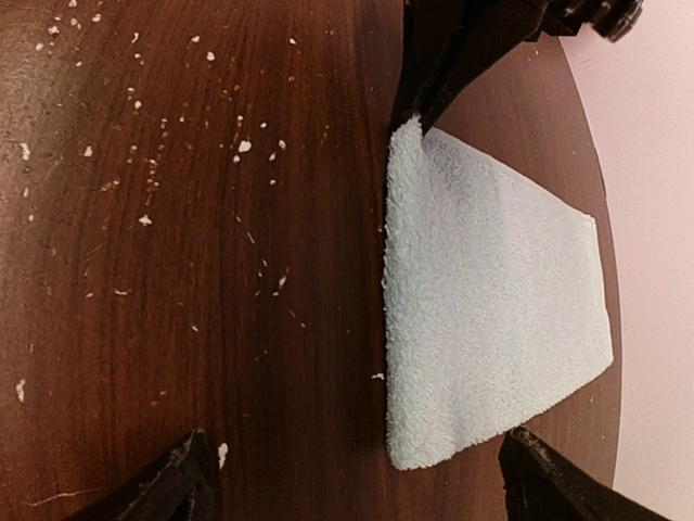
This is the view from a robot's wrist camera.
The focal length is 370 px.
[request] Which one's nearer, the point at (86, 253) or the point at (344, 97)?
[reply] point at (86, 253)
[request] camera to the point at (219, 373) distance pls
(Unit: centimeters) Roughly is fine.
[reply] 11
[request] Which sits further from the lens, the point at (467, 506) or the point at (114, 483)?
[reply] point at (467, 506)
